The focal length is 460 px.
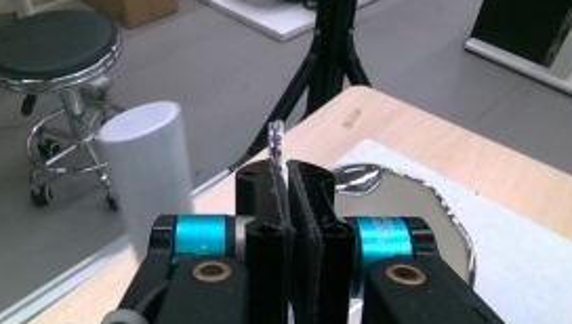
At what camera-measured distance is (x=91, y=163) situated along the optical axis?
1.236m

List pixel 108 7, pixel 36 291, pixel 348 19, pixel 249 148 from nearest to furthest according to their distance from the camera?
pixel 36 291, pixel 348 19, pixel 249 148, pixel 108 7

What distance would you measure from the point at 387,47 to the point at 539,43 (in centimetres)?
55.8

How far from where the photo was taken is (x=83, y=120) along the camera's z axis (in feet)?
4.059

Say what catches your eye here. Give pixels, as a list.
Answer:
- thin silvery strand [276, 142]

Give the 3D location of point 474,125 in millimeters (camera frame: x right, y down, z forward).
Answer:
(642, -125, 1655)

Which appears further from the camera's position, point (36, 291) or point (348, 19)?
point (348, 19)

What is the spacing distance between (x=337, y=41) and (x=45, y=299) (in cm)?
101.1

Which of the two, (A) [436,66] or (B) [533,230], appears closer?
(B) [533,230]

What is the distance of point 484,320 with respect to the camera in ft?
0.209

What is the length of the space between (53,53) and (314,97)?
2.499ft

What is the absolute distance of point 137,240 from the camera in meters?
0.109

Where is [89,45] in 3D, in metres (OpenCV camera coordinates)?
(-0.457, -0.271, 1.024)

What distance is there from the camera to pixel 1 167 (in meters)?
1.333

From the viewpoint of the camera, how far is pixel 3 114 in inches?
60.07

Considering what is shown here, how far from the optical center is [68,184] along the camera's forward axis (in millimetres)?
1299

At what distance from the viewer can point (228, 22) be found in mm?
2125

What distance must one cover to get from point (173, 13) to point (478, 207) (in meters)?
2.002
